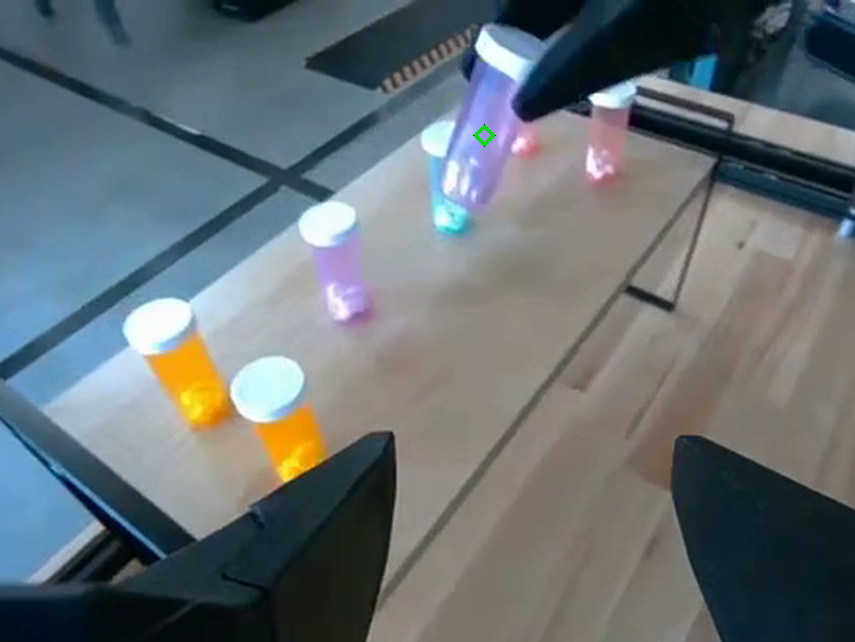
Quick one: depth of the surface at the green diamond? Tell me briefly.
The surface at the green diamond sits about 0.22 meters away.
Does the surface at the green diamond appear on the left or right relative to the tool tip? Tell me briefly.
Left!
